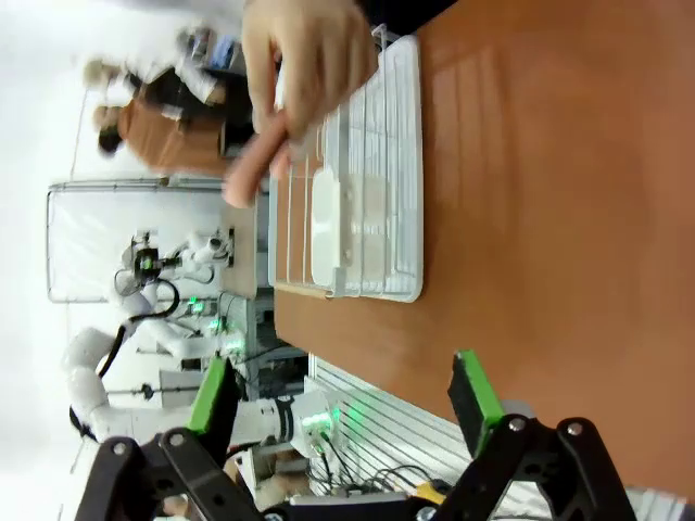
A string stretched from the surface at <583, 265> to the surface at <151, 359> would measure 3718 millimeters.
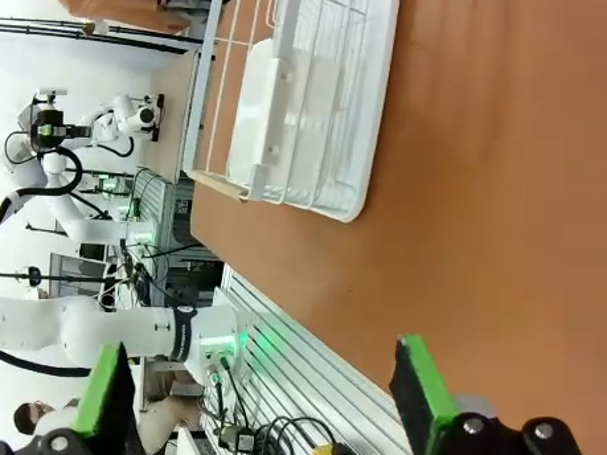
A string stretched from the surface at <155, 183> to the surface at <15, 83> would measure 1949 millimeters.
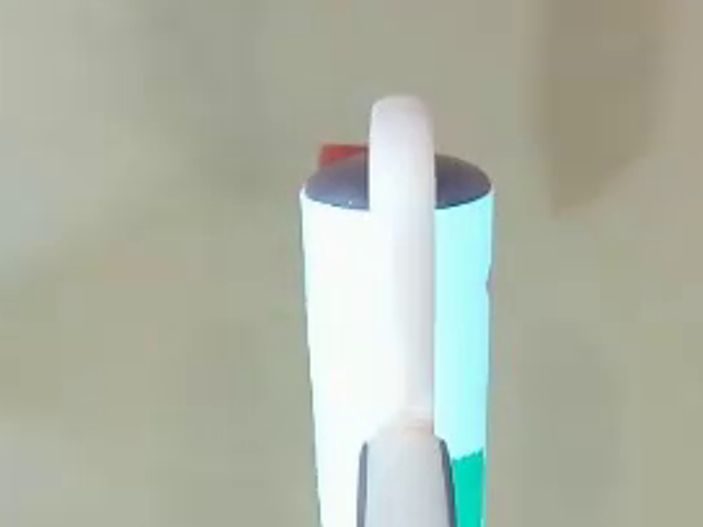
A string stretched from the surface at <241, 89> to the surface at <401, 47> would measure 73 millimeters.
